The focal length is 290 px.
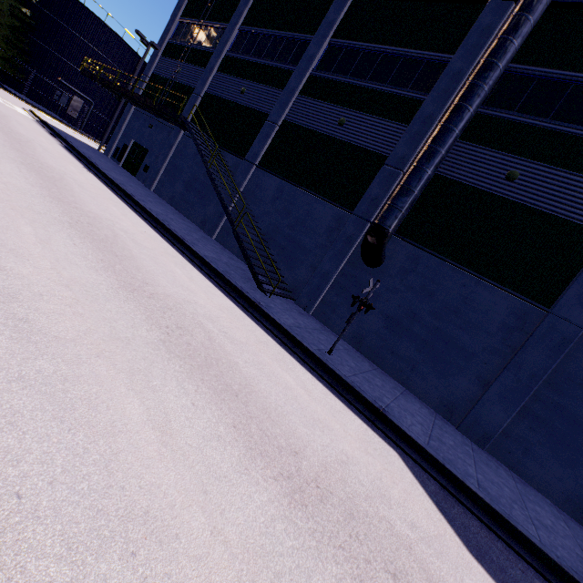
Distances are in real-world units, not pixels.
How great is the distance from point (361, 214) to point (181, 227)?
8939 millimetres

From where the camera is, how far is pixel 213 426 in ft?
12.9

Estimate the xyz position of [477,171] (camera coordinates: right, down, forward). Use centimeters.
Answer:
(719, -463, 1126)

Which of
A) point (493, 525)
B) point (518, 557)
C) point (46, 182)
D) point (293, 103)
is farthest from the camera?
point (293, 103)

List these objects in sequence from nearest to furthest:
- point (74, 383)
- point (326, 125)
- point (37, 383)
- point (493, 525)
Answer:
1. point (37, 383)
2. point (74, 383)
3. point (493, 525)
4. point (326, 125)

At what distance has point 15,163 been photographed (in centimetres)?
938

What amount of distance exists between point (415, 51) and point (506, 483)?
671 inches

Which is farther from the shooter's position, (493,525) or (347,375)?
(347,375)

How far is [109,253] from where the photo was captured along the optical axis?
7219 mm

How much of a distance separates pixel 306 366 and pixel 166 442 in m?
5.08

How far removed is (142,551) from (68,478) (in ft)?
2.81

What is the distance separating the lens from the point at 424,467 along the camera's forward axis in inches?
253

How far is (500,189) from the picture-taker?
425 inches

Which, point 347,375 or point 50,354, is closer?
point 50,354

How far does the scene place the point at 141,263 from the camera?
786 centimetres

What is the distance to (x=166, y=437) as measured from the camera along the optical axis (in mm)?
3354

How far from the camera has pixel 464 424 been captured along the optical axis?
10008 millimetres

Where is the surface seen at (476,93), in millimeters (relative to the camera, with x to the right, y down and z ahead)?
(6593, -7046, 10367)

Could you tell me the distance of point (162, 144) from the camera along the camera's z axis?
861 inches

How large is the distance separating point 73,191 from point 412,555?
43.9 feet

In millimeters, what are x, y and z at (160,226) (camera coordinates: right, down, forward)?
(-5854, -2917, 13055)

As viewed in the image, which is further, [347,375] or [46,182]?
[46,182]

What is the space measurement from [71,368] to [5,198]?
587 centimetres
